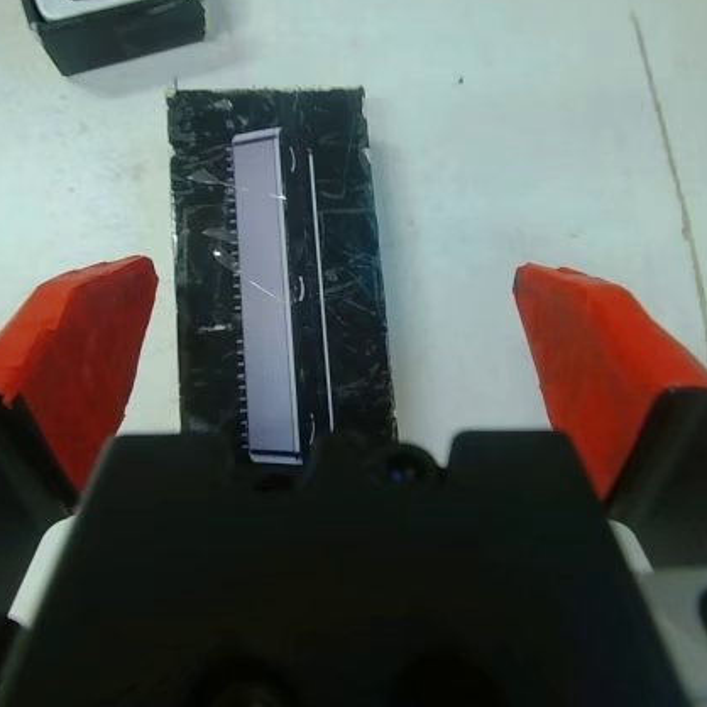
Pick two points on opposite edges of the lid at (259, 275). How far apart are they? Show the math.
Actual size ≈ 5.2 cm
Endpoints: (180, 279), (381, 270)
Size in the image = √((381 - 180)² + (279 - 270)²) = 201 px
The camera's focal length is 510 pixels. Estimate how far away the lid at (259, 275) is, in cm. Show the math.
Distance from the camera = focal length × actual size / size in the image = 510 × 5.2 / 201 = 13.2 cm
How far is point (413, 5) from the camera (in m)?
0.18
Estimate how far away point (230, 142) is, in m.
0.14
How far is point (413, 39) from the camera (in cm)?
18.0
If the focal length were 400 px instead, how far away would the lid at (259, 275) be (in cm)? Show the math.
Distance from the camera = focal length × actual size / size in the image = 400 × 5.2 / 201 = 10.3 cm
